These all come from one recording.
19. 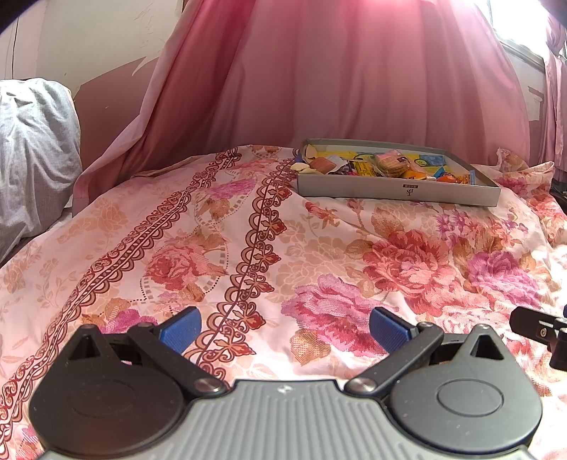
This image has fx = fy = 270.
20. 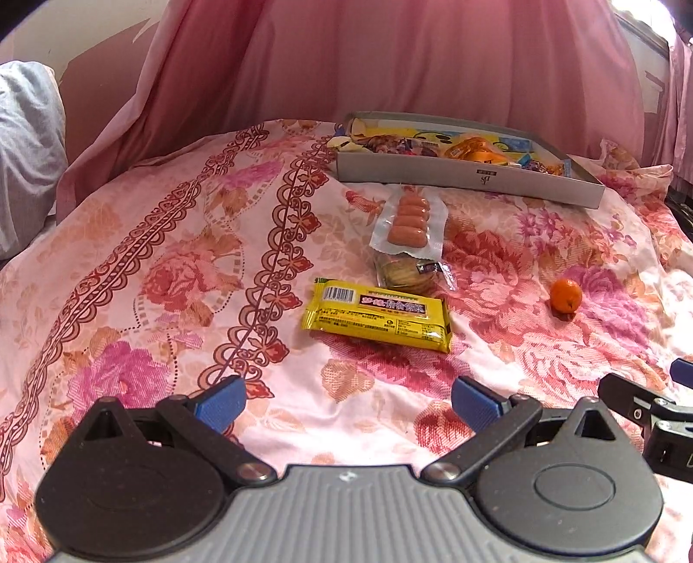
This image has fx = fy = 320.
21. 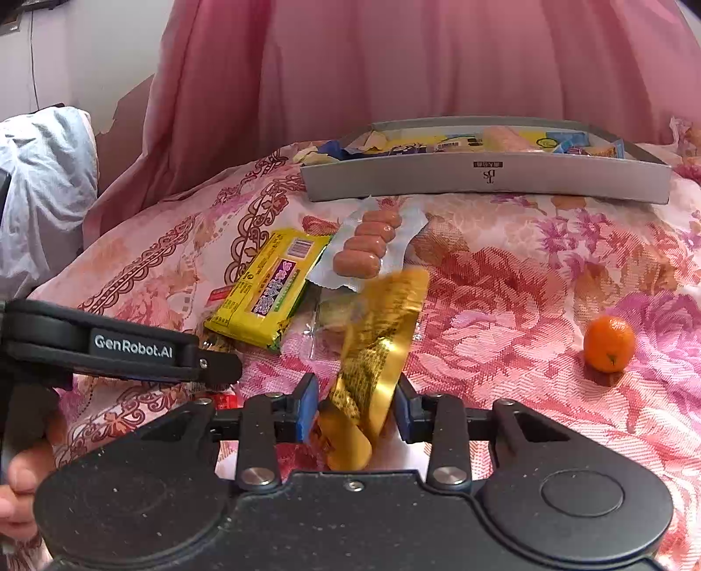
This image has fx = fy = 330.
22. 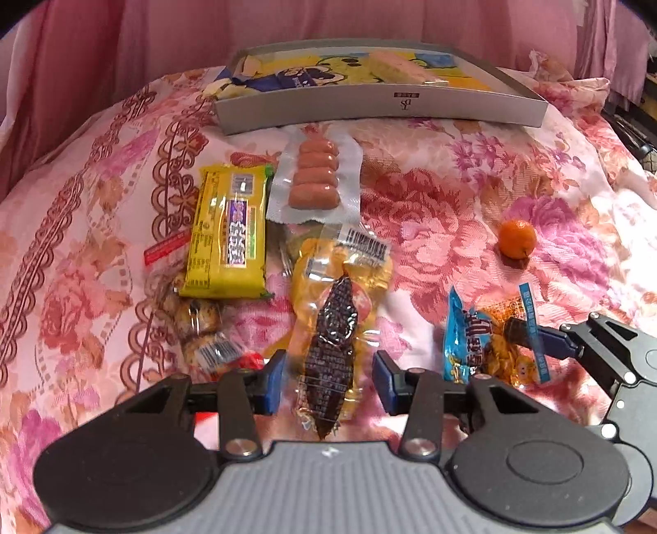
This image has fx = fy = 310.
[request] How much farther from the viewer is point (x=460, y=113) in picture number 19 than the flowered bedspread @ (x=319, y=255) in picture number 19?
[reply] Measured from the camera, point (x=460, y=113) in picture number 19 sits behind the flowered bedspread @ (x=319, y=255) in picture number 19 by 24.3 centimeters.
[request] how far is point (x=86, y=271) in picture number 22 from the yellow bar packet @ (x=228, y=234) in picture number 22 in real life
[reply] Measured point to point, the yellow bar packet @ (x=228, y=234) in picture number 22 and point (x=86, y=271) in picture number 22 are 13.7 centimeters apart.
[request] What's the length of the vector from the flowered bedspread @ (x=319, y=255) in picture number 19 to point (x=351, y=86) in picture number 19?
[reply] Measured in 3D, the distance from the flowered bedspread @ (x=319, y=255) in picture number 19 to point (x=351, y=86) in picture number 19 is 53.4 centimeters.
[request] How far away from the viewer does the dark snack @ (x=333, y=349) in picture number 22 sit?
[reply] The estimated depth of the dark snack @ (x=333, y=349) in picture number 22 from the camera is 14.2 centimeters.
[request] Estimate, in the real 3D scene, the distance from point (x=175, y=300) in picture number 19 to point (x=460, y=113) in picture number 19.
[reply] The distance from point (x=175, y=300) in picture number 19 to point (x=460, y=113) in picture number 19 is 83.2 centimeters.
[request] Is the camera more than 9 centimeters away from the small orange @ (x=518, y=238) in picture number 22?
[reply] yes
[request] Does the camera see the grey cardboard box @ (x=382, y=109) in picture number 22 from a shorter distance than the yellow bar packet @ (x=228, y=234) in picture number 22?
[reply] no
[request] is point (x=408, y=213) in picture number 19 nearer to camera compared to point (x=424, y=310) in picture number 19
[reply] no
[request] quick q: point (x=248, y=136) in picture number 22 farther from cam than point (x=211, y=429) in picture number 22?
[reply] yes
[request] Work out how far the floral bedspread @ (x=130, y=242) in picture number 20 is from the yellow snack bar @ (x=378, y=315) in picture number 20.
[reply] A straight line from the floral bedspread @ (x=130, y=242) in picture number 20 to the yellow snack bar @ (x=378, y=315) in picture number 20 would be 28.0 centimeters long.
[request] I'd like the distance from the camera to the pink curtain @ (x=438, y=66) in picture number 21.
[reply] Along the camera's viewing axis, the pink curtain @ (x=438, y=66) in picture number 21 is 47.6 centimeters out.
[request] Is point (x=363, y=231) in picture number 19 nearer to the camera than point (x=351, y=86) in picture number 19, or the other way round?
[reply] Comparing point (x=351, y=86) in picture number 19 with point (x=363, y=231) in picture number 19, the nearer to the camera is point (x=363, y=231) in picture number 19.
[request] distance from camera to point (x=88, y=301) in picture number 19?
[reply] The distance between the lens and point (x=88, y=301) in picture number 19 is 21.3 centimeters.
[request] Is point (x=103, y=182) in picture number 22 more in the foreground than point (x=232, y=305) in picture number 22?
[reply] no
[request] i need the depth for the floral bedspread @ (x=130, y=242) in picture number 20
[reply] By my estimate, the floral bedspread @ (x=130, y=242) in picture number 20 is 29.1 centimeters from the camera.
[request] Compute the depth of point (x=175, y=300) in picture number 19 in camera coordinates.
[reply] In camera coordinates, point (x=175, y=300) in picture number 19 has a depth of 24.3 centimeters.
